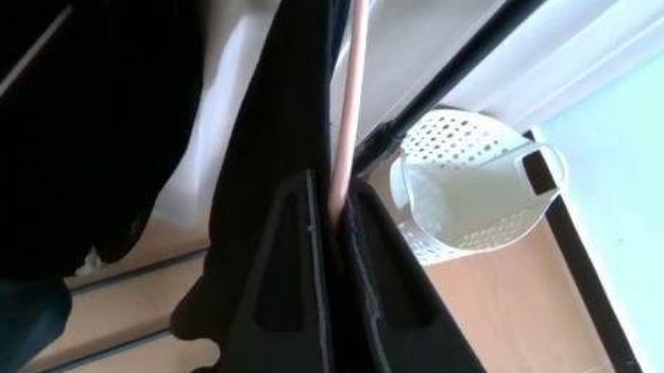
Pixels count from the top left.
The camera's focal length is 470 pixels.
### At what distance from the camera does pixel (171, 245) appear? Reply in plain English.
The depth of pixel (171, 245) is 1.22 m.

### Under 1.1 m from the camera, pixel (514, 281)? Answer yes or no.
No

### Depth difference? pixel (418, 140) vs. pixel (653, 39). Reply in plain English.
The extra depth of pixel (418, 140) over pixel (653, 39) is 0.28 m.

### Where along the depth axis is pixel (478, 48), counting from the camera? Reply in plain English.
Seen from the camera, pixel (478, 48) lies at a depth of 0.38 m.

